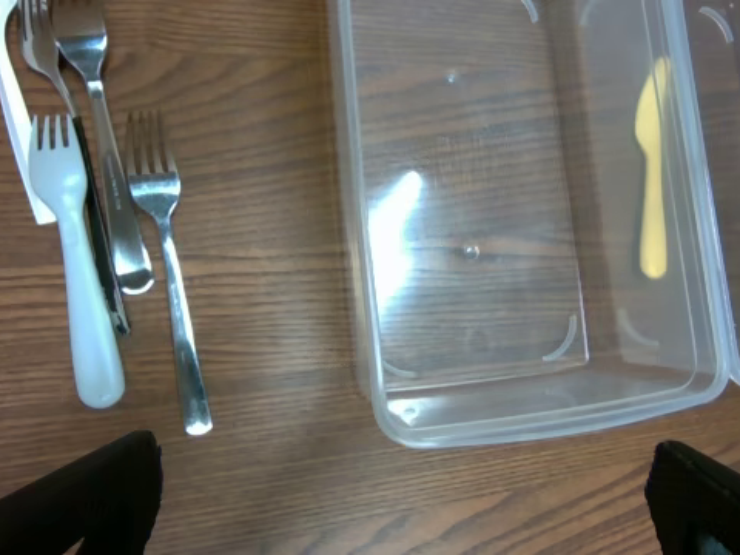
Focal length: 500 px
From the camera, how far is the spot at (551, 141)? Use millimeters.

348 mm.

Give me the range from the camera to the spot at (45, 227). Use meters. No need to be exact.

0.28 m from the camera.

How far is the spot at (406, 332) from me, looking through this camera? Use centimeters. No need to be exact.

31 cm.

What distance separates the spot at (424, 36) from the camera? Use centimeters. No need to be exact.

34 cm, roughly.

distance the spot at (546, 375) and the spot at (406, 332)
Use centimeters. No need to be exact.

Somewhere around 10 cm.

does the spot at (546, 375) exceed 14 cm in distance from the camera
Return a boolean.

True

